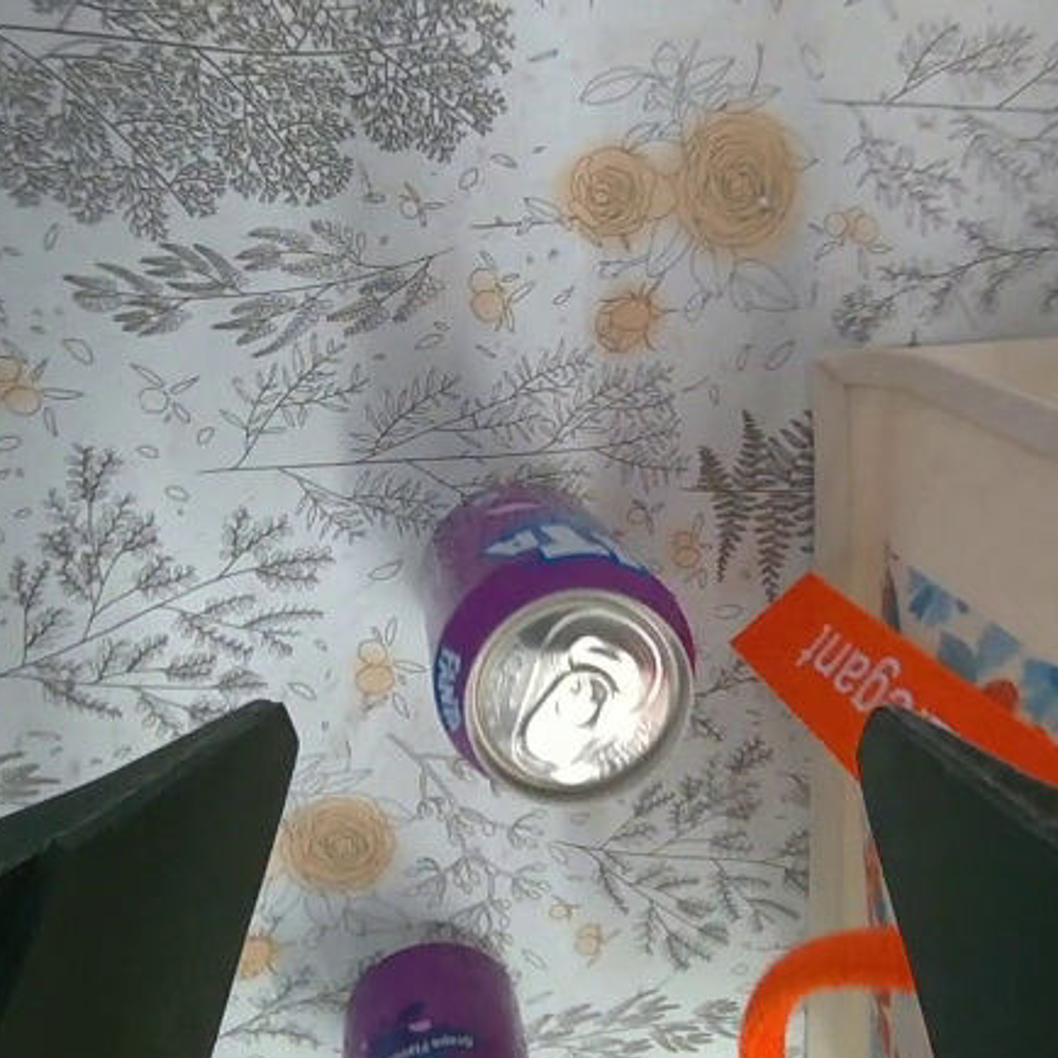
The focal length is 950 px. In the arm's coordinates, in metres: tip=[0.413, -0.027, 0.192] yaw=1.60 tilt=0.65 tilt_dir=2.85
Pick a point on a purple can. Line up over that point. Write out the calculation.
Purple can: at (564, 688)
Spot straight below the gripper: (504, 599)
Error right in the picture ~ 0.012 m
Error up in the picture ~ -0.020 m
Picture right, in the arm's axes = (cos(yaw), sin(yaw)) = (cos(1.60), sin(1.60)) = (-0.029, 1.000)
Picture up, in the arm's axes = (-sin(yaw), cos(yaw)) = (-1.000, -0.029)
Move = error right * picture right + error up * picture up = 0.012 * (-0.029, 1.000) + (-0.020) * (-1.000, -0.029) = (0.020, 0.013) m
Goal = tip + move = (0.413, -0.027) + (0.020, 0.013) = (0.433, -0.014) m
Length of the move = sqrt(0.020**2 + 0.013**2) = 0.024 m
Lined up before moving (within 0.02 m)? 0.024 >= 0.02, so no
